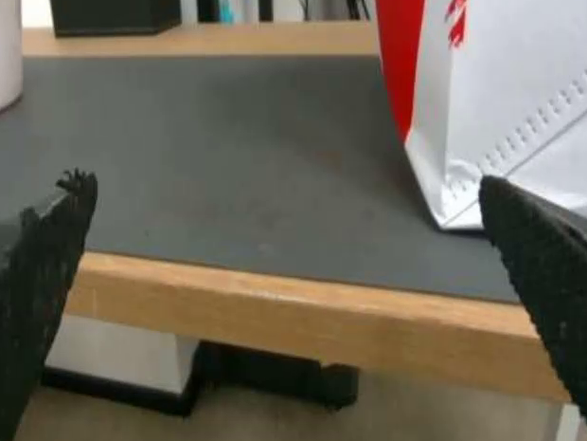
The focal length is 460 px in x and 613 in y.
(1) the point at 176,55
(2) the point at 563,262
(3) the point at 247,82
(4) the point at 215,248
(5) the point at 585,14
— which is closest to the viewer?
(2) the point at 563,262

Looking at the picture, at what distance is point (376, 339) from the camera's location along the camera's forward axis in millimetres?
224

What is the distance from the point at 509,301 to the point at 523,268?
11.3cm

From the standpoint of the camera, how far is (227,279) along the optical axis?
235mm

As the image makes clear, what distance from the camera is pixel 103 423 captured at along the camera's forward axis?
1.18 m

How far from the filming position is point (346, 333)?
226 mm

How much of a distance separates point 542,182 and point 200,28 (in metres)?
0.67

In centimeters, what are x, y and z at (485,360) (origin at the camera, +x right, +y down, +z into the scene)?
(8.5, 4.7, 21.5)

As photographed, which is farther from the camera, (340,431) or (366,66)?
(340,431)

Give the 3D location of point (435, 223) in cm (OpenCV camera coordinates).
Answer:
(7.9, 0.1, 26.6)

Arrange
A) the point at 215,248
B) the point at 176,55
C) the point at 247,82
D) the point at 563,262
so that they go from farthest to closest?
the point at 176,55
the point at 247,82
the point at 215,248
the point at 563,262

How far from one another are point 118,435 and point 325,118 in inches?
39.42

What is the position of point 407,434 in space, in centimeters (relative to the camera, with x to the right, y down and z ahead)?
(27.5, 38.9, 116.4)

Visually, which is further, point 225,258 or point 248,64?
point 248,64

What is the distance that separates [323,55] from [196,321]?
40.0cm

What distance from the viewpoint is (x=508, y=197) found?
0.12 metres

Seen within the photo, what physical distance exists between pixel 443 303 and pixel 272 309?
0.262ft

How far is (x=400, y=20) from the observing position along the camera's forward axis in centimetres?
24.9

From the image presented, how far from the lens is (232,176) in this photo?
320 millimetres

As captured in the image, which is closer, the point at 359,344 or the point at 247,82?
the point at 359,344

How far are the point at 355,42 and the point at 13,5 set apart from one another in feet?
1.38

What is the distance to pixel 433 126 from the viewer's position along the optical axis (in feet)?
0.80

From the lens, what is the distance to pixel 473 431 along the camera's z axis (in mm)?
1176
